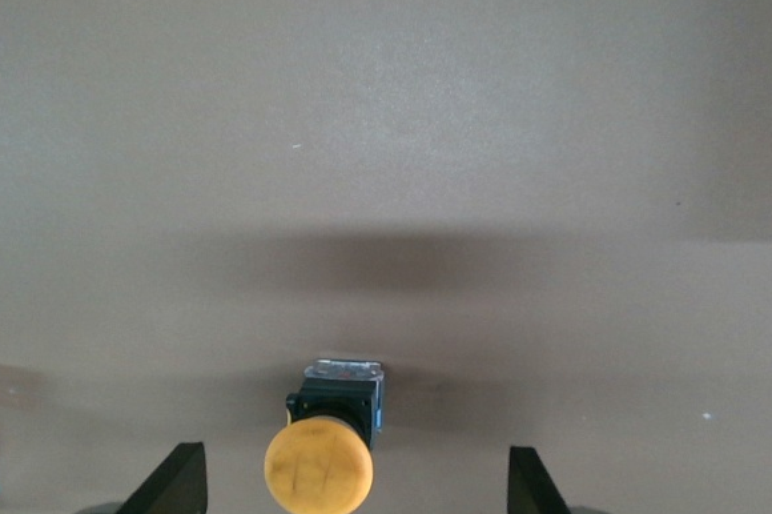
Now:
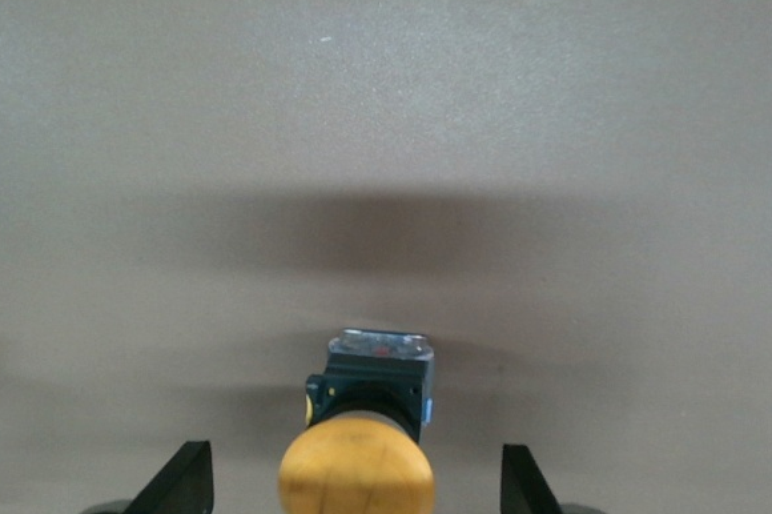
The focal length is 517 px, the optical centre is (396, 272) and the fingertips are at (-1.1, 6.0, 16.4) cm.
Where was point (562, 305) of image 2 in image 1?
[485, 333]
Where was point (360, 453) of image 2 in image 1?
[320, 443]
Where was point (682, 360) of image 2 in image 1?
[580, 373]
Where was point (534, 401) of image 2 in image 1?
[465, 409]
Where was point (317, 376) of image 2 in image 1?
[294, 394]
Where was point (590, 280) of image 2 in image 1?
[507, 311]
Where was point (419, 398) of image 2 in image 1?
[369, 408]
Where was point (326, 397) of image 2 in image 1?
[301, 409]
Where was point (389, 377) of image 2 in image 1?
[348, 393]
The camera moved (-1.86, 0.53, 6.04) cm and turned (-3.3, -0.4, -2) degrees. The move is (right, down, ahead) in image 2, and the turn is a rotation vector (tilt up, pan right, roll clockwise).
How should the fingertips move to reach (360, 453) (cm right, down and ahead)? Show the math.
In image 1: (320, 443)
Lens distortion: small
With the camera's turn undone = (320, 443) rotated by (3.3, 0.4, 2) degrees = (320, 408)
Shift in y = 408 - 453 = -45 px
Pixels from centre = 408 - 272 = 136 px
Depth = (focal length × move down - pixels from centre × move ahead) / shift = (517 × 0.53 - 136 × 6.04) / (-45) = (274.01 - 821.44) / (-45) = -547.43 / (-45) = 12.2 cm
Right of the camera = (x - centre x) × depth / focal length = (360 - 396) × 12.2 / 517 = -0.8 cm
Down from the camera = (y - centre y) × depth / focal length = (453 - 272) × 12.2 / 517 = 4.3 cm
From the fingertips = (right, down, depth) - fingertips = (-0.8, 4.3, 12.2) - (-1.1, 6.0, 16.4) = (0.3, -1.7, -4.2) cm
Would the fingertips close on that exact spot? no
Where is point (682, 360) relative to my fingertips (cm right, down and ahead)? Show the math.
In image 1: (580, 373)
Lens distortion: small
With the camera's turn undone = (580, 373) rotated by (3.3, 0.4, 2) degrees = (579, 349)
Shift in x = 579 - 682 = -103 px
Pixels from centre = 579 - 396 = 183 px
Depth = (focal length × move right - pixels from centre × move ahead) / shift = (517 × (-1.86) - 183 × 6.04) / (-103) = (-961.62 - 1105.32) / (-103) = -2066.94 / (-103) = 20.1 cm
Right of the camera = (x - centre x) × depth / focal length = (682 - 396) × 20.1 / 517 = 11.1 cm
Down from the camera = (y - centre y) × depth / focal length = (360 - 272) × 20.1 / 517 = 3.4 cm
From the fingertips = (right, down, depth) - fingertips = (11.1, 3.4, 20.1) - (-1.1, 6.0, 16.4) = (12.2, -2.6, 3.7) cm
Would the fingertips close on that exact spot? no
